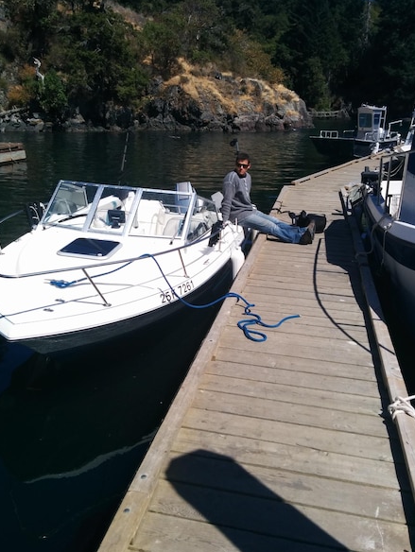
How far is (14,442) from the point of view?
550 cm

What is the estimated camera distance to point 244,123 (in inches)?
1964

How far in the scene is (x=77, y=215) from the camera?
8.69 metres

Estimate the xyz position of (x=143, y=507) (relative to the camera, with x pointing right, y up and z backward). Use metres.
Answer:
(-0.47, -1.69, -3.50)

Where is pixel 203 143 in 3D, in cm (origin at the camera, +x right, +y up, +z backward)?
(-30, 1045, -3791)

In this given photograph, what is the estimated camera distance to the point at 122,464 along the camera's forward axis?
5.24 meters

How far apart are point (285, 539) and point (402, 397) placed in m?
1.96

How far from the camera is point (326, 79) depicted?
7975cm

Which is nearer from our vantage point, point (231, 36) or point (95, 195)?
point (95, 195)

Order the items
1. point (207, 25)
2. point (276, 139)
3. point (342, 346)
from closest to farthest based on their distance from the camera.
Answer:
point (342, 346), point (276, 139), point (207, 25)

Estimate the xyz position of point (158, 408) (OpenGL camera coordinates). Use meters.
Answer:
(-0.63, -1.69, -6.12)

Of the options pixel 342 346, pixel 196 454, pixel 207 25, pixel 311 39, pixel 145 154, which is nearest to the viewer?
pixel 196 454

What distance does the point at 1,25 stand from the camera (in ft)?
164

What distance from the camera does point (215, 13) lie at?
59.7 meters

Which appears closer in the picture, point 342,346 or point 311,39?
point 342,346

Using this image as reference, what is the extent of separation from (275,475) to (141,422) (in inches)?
95.5

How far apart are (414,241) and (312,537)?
183 inches

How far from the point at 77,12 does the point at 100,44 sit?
4.53m

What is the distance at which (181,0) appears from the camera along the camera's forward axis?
223 feet

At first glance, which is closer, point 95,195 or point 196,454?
point 196,454

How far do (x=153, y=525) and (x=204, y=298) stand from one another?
15.3 feet

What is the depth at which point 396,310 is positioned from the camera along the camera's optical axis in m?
8.38

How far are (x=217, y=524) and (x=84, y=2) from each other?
58.2m
